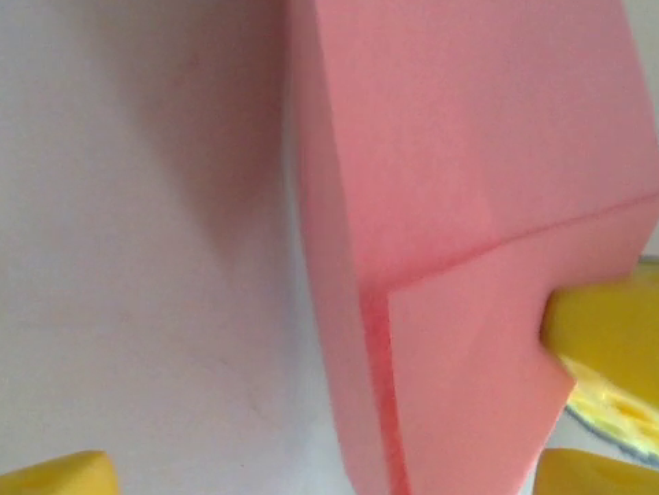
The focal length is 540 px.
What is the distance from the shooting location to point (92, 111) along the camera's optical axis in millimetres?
139

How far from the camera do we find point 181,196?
0.540 ft

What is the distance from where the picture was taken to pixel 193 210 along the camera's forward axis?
0.553 feet

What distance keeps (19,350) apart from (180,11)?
0.341 ft

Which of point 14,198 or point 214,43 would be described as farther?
point 214,43

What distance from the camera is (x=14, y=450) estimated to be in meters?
0.126

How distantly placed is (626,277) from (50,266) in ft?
0.486

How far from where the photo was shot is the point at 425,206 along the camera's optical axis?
0.123 meters

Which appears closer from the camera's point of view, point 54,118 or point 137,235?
point 54,118

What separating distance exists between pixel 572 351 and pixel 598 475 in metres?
0.053

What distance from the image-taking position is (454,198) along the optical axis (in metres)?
0.126

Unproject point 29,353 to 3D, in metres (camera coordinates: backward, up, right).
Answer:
(-0.128, -0.026, -0.074)

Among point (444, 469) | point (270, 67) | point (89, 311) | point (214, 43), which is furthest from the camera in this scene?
point (270, 67)

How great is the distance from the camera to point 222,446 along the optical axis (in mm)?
187

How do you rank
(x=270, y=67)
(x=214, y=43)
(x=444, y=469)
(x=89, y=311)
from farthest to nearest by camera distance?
(x=270, y=67)
(x=214, y=43)
(x=89, y=311)
(x=444, y=469)

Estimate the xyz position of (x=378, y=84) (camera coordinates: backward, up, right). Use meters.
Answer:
(-0.120, 0.036, 0.011)

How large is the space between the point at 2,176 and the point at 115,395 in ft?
0.218

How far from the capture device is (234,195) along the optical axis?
183 mm

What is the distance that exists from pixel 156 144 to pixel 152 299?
0.148ft

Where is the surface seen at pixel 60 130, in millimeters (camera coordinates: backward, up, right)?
(-132, 29, -66)

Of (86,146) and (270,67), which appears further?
(270,67)

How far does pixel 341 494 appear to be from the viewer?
0.846 feet
